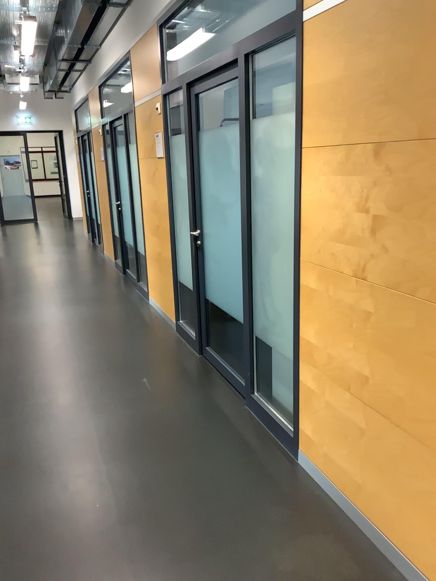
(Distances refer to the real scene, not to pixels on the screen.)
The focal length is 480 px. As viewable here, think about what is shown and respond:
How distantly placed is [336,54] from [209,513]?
77.9 inches

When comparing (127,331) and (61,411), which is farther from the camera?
(127,331)

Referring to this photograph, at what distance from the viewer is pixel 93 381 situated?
346cm

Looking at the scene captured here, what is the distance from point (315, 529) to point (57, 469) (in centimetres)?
132

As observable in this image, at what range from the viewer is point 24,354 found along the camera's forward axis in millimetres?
4004

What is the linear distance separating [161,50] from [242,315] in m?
2.45

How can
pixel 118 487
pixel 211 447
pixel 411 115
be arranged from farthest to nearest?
1. pixel 211 447
2. pixel 118 487
3. pixel 411 115

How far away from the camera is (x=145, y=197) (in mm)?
4707

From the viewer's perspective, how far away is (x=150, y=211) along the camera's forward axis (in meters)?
4.67

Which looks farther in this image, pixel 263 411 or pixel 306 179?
pixel 263 411

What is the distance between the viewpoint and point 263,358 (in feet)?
9.43

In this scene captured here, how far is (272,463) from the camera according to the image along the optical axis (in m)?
2.48

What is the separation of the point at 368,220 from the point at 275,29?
1.21 metres

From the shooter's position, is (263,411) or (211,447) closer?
(211,447)

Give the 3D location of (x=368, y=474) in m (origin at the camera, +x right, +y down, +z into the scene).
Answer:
(0.61, 0.77, 1.95)

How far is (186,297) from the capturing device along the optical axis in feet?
12.8

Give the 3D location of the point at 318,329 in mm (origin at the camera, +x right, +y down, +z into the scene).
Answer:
(459, 205, 2195)

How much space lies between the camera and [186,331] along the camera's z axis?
3998 millimetres

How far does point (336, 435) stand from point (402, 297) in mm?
811

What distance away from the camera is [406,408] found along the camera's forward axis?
5.59ft

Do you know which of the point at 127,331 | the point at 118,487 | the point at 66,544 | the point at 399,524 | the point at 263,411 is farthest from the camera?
the point at 127,331

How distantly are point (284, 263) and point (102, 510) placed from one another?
4.74 feet

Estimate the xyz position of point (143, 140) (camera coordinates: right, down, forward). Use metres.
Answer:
(-0.70, -1.36, 4.57)
